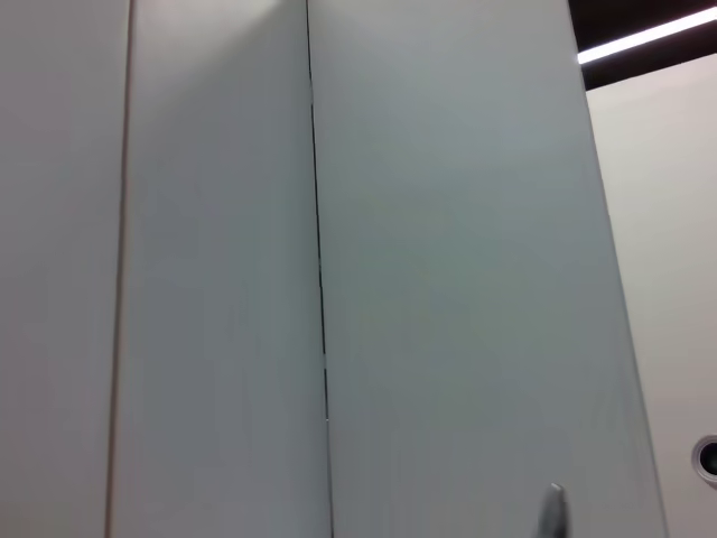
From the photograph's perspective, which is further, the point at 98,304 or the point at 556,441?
the point at 556,441

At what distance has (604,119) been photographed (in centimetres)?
261.6

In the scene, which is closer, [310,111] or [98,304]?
[98,304]

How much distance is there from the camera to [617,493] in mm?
752

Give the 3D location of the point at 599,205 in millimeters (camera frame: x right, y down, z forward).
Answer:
(303, -80, 835)

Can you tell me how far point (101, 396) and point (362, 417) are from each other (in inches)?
16.05

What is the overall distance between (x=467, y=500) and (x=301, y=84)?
0.645 m

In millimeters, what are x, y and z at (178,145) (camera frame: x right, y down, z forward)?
(-184, -135, 731)

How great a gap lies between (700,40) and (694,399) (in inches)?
55.09

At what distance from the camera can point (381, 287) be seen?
932mm

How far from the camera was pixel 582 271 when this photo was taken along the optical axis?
2.704ft

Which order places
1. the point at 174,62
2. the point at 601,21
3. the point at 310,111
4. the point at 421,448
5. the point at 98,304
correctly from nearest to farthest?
1. the point at 98,304
2. the point at 174,62
3. the point at 421,448
4. the point at 310,111
5. the point at 601,21

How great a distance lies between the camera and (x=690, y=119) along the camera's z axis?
248.3 centimetres

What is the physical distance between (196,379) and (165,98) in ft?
0.978

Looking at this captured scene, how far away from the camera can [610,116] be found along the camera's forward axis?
260.6 centimetres

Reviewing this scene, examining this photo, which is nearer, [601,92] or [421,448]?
[421,448]

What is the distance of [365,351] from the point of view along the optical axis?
0.919 m

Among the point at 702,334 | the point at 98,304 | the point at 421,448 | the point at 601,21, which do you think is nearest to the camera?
the point at 98,304

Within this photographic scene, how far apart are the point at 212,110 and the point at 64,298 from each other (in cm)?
33.7

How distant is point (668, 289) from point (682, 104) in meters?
0.681

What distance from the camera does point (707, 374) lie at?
7.714ft

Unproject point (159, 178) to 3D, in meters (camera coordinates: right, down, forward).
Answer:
(-0.192, -0.093, 0.690)

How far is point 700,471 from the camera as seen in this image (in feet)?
7.596
